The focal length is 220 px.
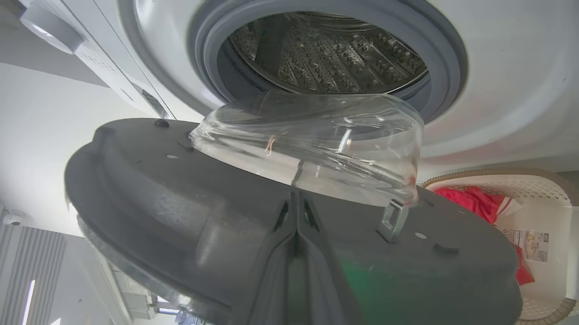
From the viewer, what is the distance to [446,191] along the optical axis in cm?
43.1

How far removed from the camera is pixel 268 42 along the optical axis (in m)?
0.470

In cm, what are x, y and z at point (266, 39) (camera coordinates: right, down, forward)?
(-4.5, -26.0, 46.9)

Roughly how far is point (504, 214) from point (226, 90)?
546mm

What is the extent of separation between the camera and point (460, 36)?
0.483 ft

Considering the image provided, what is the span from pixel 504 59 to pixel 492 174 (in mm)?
290

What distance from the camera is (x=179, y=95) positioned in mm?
340

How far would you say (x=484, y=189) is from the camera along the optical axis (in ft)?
1.346

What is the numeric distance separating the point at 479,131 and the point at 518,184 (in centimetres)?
17.7

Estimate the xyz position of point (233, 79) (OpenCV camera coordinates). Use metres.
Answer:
(-0.084, -0.126, 0.339)

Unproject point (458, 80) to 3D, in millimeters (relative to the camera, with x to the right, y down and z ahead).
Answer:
(156, -74, 195)

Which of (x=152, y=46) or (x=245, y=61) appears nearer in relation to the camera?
(x=152, y=46)

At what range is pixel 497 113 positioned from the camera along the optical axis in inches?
9.04

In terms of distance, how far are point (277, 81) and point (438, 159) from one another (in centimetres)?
33.8

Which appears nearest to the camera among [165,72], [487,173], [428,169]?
[165,72]

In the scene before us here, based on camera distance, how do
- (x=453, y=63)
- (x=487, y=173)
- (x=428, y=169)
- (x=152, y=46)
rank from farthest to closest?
(x=428, y=169) → (x=487, y=173) → (x=152, y=46) → (x=453, y=63)

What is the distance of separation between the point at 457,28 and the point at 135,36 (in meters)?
0.280

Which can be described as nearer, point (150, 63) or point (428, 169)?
point (150, 63)

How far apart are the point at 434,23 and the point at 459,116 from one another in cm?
16.1

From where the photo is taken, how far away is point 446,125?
0.950ft

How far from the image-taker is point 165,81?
0.988 feet

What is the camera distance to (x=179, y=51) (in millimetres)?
231

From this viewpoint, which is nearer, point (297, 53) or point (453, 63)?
point (453, 63)
